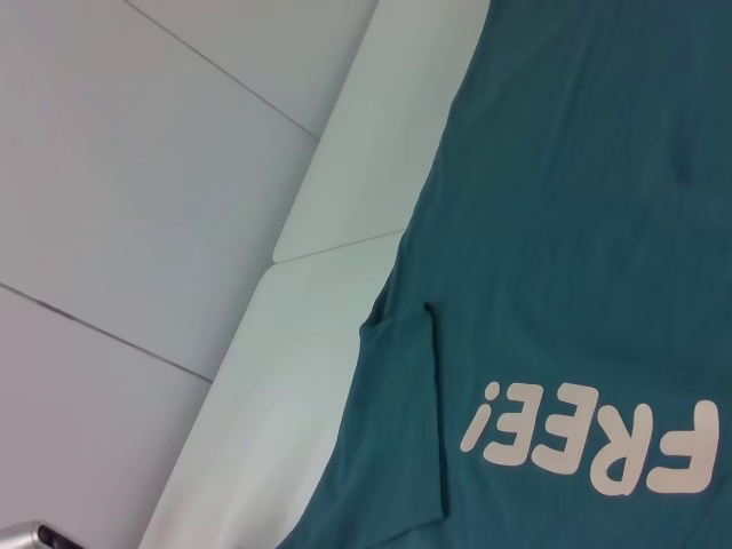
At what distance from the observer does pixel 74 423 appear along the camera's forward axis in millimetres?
825

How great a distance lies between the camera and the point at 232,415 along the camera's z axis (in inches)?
30.86

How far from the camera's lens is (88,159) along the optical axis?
847 mm

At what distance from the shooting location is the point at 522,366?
0.455m

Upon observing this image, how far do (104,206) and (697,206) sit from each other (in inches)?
26.97

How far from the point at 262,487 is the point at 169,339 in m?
0.309

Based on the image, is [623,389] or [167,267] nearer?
[623,389]

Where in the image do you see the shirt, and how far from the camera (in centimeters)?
(573, 230), 48.0 centimeters

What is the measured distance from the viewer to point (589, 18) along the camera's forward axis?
0.588 metres

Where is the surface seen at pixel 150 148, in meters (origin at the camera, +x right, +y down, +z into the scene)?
(-0.283, -0.165, 0.887)

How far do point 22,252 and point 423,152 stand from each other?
1.554ft

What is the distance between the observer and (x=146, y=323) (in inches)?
34.48

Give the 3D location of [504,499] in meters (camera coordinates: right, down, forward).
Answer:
(0.078, 0.131, 0.413)

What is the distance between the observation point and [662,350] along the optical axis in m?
0.378

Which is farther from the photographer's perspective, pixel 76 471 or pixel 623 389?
pixel 76 471

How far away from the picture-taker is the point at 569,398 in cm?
41.1

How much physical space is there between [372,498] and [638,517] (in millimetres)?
213

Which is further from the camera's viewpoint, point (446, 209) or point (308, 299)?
point (308, 299)
